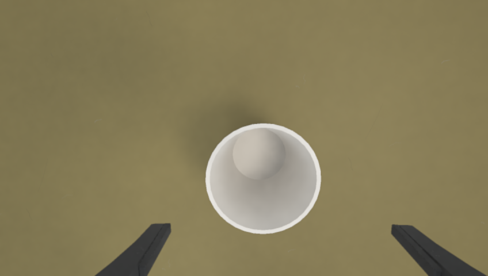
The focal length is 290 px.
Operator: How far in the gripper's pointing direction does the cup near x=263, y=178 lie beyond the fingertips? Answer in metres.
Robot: 0.189 m
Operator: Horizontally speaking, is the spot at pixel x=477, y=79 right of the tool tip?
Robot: yes
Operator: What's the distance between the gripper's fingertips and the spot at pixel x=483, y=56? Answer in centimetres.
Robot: 30.5 cm
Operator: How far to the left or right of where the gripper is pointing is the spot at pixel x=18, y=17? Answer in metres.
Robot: 0.245 m left
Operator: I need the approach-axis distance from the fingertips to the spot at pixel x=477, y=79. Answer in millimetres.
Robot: 198 mm
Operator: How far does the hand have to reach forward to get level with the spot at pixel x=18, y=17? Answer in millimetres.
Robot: 191 mm
